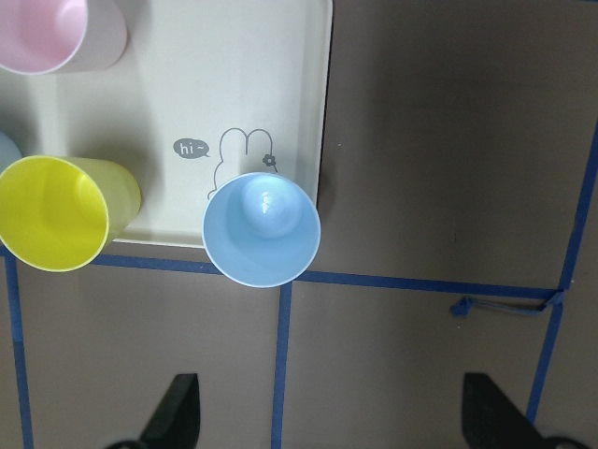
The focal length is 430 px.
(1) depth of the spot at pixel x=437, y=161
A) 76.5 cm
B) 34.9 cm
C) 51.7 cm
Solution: B)
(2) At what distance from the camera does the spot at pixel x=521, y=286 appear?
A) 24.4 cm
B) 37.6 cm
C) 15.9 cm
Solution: B)
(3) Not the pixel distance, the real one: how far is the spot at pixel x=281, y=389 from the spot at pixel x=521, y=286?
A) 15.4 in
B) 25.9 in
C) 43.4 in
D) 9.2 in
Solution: D)
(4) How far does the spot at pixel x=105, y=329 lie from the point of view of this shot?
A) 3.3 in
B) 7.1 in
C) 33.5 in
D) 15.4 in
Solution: D)
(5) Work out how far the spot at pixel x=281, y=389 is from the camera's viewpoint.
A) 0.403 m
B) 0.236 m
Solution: A)
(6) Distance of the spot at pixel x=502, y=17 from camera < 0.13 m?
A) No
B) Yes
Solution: A)
